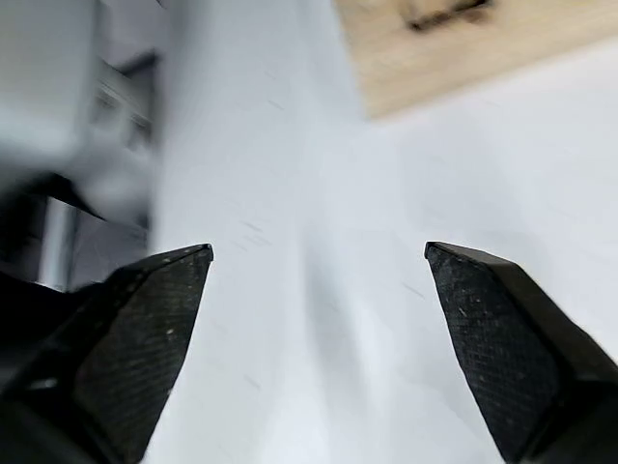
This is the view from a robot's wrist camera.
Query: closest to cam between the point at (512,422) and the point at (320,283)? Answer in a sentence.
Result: That's the point at (512,422).
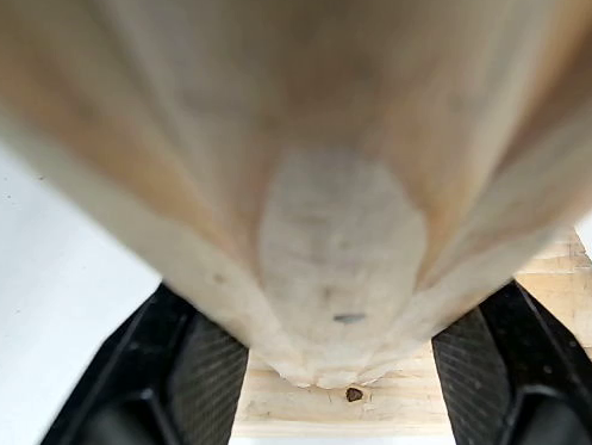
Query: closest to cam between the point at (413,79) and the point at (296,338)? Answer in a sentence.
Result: That's the point at (413,79).
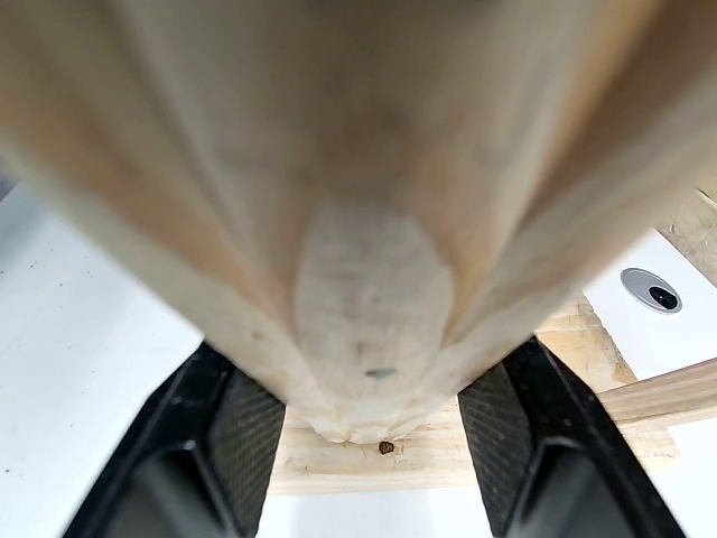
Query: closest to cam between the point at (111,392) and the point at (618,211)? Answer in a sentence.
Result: That's the point at (618,211).
